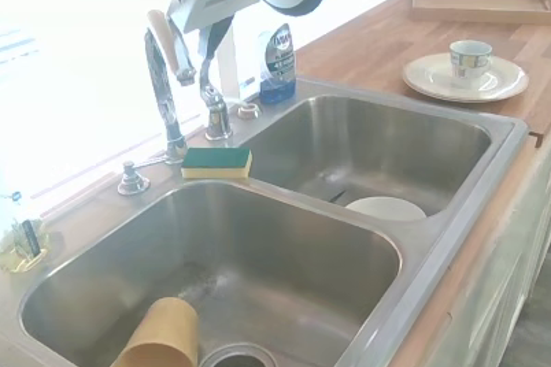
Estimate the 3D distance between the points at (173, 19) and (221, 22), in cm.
9.8
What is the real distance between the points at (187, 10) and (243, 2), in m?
0.115
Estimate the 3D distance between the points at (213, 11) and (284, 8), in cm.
17.3
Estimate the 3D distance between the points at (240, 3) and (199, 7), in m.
0.096
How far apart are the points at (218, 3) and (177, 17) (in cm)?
6.1
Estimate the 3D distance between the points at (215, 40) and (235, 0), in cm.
8.6
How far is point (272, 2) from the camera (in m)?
0.603
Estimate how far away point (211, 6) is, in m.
0.723
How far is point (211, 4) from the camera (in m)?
0.722
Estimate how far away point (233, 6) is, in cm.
77.0
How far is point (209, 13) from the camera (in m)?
0.731
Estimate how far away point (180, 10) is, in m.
0.699
